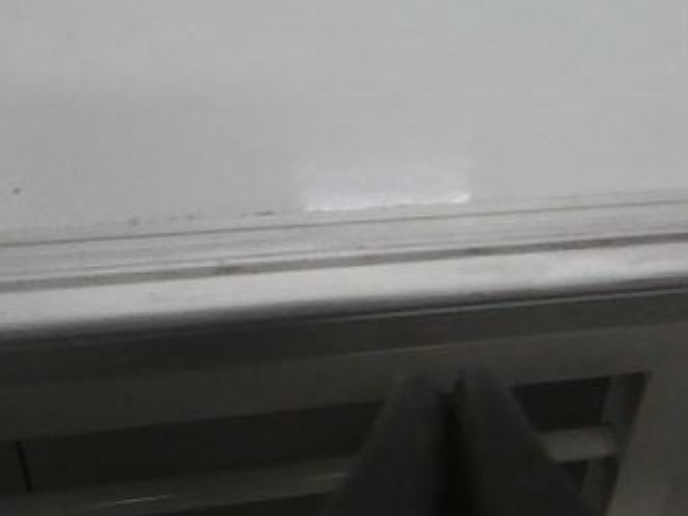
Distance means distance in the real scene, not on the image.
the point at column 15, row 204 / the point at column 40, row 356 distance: 0.031 metres
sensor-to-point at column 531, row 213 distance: 0.221 metres
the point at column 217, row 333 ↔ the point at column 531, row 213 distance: 0.071 metres
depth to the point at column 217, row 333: 0.216 metres
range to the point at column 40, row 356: 0.212 metres
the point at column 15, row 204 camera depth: 0.206 metres
